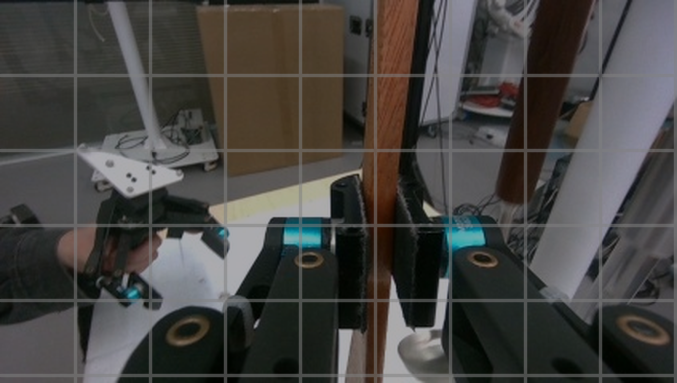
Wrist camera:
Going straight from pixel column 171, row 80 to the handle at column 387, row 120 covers two hundred sixty-nine centimetres.
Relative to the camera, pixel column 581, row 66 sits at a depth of two hundred eighty-eight centimetres.
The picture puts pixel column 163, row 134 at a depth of two hundred thirty-six centimetres.
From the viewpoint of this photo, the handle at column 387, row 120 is nine centimetres away.
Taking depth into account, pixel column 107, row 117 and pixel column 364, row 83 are one hundred seventy-nine centimetres apart.
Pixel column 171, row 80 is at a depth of two hundred forty centimetres.
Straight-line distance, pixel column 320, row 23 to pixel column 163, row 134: one hundred thirty-one centimetres.
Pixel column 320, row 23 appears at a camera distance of one hundred eighty-three centimetres.
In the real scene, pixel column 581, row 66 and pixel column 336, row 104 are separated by two hundred twenty-five centimetres, point to point.
